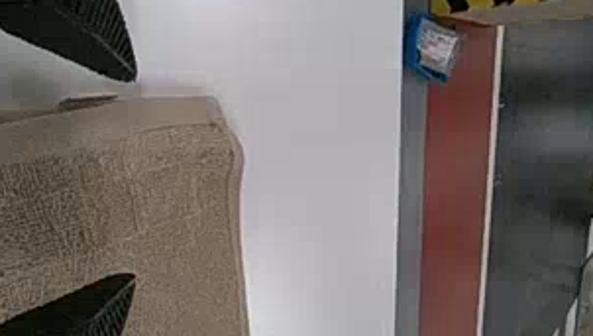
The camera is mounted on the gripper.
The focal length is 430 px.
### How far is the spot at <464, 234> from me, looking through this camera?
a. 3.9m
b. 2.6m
b

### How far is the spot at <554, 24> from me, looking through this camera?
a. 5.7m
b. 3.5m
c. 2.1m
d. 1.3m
b

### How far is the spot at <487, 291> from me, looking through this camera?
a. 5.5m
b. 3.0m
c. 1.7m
b

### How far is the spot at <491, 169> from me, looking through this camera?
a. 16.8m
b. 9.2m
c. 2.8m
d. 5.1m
c

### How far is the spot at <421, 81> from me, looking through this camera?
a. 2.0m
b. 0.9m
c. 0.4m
a

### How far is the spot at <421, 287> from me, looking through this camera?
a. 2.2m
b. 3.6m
a

